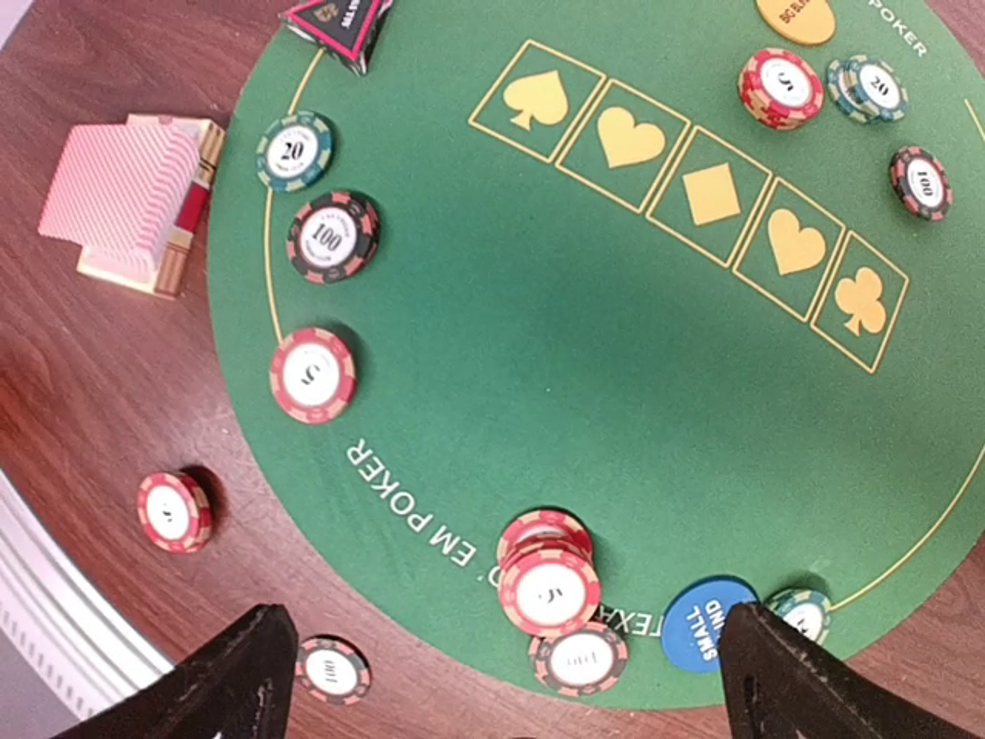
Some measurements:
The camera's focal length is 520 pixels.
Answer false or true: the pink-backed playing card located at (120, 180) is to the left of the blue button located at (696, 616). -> true
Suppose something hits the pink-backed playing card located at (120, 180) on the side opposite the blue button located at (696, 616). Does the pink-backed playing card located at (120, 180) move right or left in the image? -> right
